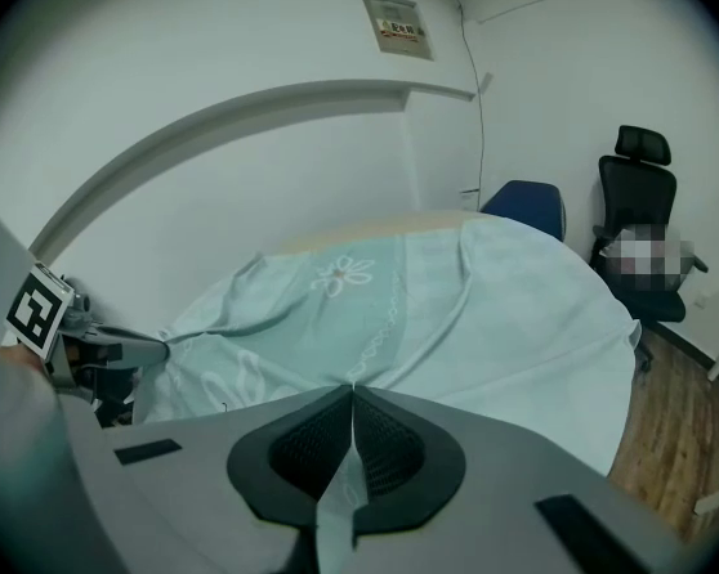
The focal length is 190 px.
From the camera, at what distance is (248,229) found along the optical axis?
94.0 cm

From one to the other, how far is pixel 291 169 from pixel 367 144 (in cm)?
47.5

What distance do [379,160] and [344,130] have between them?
27.5 cm

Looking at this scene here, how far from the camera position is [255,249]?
0.99m

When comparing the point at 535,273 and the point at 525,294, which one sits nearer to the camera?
the point at 525,294

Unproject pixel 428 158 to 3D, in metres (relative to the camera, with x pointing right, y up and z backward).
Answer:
(0.466, 0.873, -1.140)

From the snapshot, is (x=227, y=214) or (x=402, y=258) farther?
(x=227, y=214)

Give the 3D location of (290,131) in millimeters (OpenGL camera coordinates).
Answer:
(-360, 808, -824)

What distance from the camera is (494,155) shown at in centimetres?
110.4

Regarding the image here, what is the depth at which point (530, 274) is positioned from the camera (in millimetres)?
250

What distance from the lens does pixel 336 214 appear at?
111.3 cm

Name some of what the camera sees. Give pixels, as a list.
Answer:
- tablecloth (336, 498)

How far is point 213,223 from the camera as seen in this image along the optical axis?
847 millimetres

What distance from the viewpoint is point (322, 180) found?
1.00 metres

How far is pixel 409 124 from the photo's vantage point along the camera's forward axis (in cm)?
101.3

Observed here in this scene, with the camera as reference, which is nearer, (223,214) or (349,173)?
(223,214)

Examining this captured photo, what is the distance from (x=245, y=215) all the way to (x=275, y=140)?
1.374 feet

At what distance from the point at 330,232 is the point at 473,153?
4.243 feet
